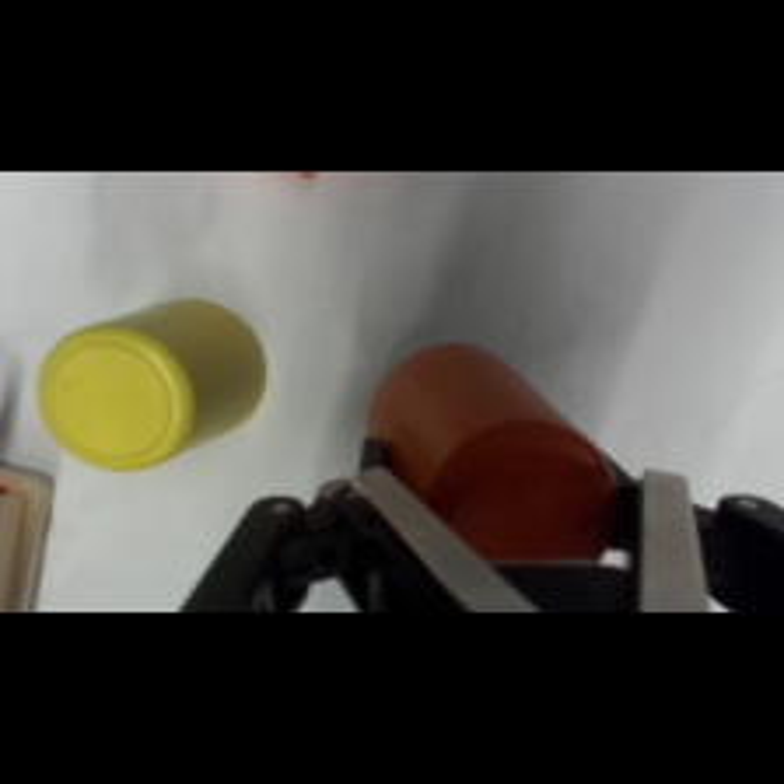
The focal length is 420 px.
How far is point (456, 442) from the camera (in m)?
0.114
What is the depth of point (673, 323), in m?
0.245
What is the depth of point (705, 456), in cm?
26.3
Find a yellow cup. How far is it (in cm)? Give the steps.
Location: (141, 390)
Endpoints: (131, 318), (176, 454)
Apparent span = √((176 − 131)² + (454 − 318)²) = 143 px
Physical span ≈ 5.4 cm
Distance = focal length × physical span ÷ apparent span = 420 × 5.4 ÷ 143 = 15.9 cm
